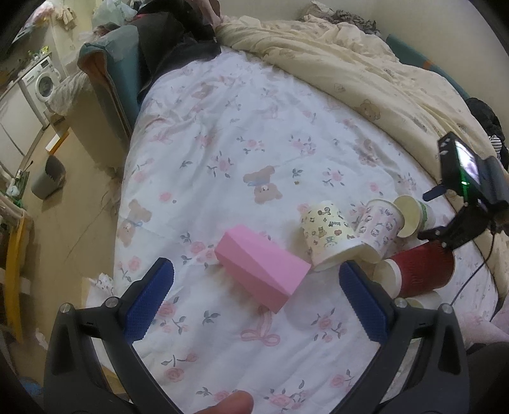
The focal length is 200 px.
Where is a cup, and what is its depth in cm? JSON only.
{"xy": [382, 220], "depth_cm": 21.8}
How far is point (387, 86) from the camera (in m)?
0.395
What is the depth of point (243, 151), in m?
0.319
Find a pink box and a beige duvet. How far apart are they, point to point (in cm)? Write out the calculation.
Pink box: at (266, 269), depth ≈ 18.0 cm
Beige duvet: at (356, 75), depth ≈ 38.3 cm
Offset in the image plane ≈ 47.6 cm
Depth offset = 38.3 - 18.0 = 20.3 cm
Distance = sqrt(offset in the image plane^2 + depth offset^2) = sqrt(47.6^2 + 20.3^2) = 51.7 cm
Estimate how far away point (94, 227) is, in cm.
69.7
